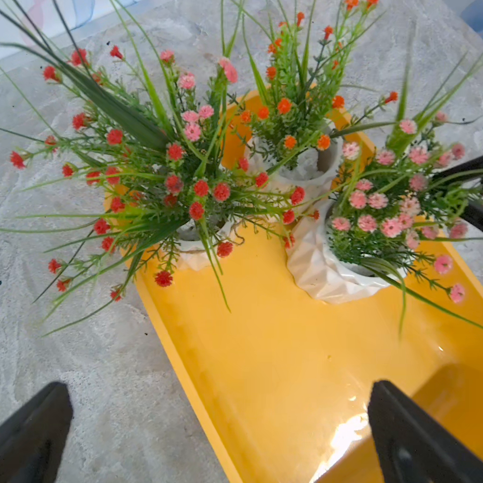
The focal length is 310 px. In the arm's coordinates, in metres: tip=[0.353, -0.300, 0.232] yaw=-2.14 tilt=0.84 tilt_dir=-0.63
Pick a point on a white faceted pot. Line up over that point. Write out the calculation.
White faceted pot: at (327, 280)
Where the gripper would land: (206, 360)
Error right in the image ≈ 0.102 m
Error up in the image ≈ 0.060 m
Image right, in the arm's axes = (cos(yaw), sin(yaw)) = (cos(-2.14), sin(-2.14)) = (-0.539, -0.842)
Image up, in the arm's axes = (-sin(yaw), cos(yaw)) = (0.842, -0.539)
Move = error right * image right + error up * image up = 0.102 * (-0.539, -0.842) + 0.060 * (0.842, -0.539) = (-0.004, -0.118) m
Goal = tip + move = (0.353, -0.300) + (-0.004, -0.118) = (0.349, -0.418) m
Distance to move = sqrt((-0.004)^2 + (-0.118)^2) = 0.118 m
Lined up already (within 0.02 m)? 0.118 >= 0.02, so no
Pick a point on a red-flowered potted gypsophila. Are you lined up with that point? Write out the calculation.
Red-flowered potted gypsophila: at (142, 146)
Where the gripper would land: (206, 360)
Error right in the image ≈ -0.042 m
Error up in the image ≈ 0.116 m
Image right, in the arm's axes = (cos(yaw), sin(yaw)) = (cos(-2.14), sin(-2.14)) = (-0.539, -0.842)
Image up, in the arm's axes = (-sin(yaw), cos(yaw)) = (0.842, -0.539)
Move = error right * image right + error up * image up = -0.042 * (-0.539, -0.842) + 0.116 * (0.842, -0.539) = (0.120, -0.027) m
Goal = tip + move = (0.353, -0.300) + (0.120, -0.027) = (0.473, -0.327) m
Distance to move = sqrt(0.120^2 + (-0.027)^2) = 0.123 m
Lined up (within 0.02 m)? 0.123 >= 0.02, so no
